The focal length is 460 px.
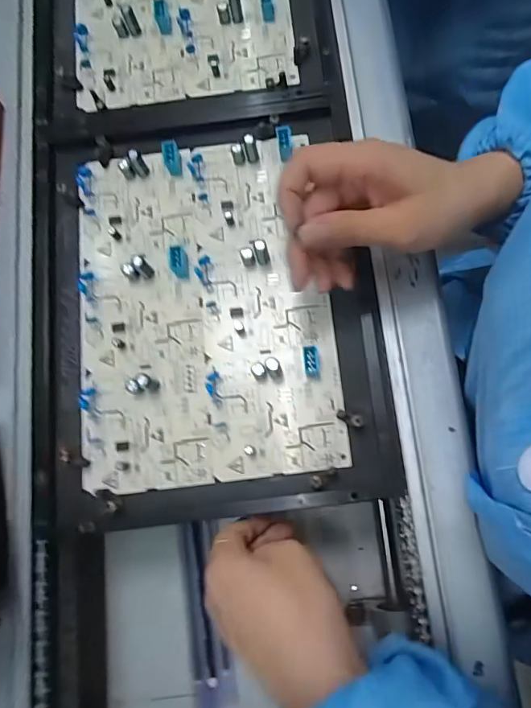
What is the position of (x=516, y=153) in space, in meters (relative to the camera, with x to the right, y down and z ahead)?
(0.152, -0.120, 0.272)

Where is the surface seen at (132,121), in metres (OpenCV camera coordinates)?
(-0.107, -0.189, 0.405)

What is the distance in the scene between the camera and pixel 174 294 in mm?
362

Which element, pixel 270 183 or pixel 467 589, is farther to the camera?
pixel 270 183

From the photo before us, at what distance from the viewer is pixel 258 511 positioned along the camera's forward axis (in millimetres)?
300

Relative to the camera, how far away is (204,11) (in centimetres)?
42.7

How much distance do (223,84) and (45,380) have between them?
0.918 ft

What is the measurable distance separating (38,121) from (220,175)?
0.15 metres

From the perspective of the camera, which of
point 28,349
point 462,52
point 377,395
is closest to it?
point 377,395

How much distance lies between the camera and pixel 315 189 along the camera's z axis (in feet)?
0.91

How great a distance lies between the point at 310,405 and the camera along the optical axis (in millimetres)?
326

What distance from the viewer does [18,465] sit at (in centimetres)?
33.8

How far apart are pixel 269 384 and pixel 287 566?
130 mm

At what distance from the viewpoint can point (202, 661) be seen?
1.215ft

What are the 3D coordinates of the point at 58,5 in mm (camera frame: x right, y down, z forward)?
(-173, -293, 434)

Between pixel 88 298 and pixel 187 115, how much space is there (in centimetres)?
17.5

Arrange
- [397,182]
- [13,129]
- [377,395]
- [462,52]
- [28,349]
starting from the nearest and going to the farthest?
[397,182] < [377,395] < [28,349] < [13,129] < [462,52]

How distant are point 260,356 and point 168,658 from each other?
282 mm

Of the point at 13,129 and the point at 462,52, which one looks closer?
the point at 13,129

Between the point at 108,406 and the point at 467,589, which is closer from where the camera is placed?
the point at 467,589

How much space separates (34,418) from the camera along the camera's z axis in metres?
0.35

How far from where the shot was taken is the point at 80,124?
0.40m

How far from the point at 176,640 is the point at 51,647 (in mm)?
122
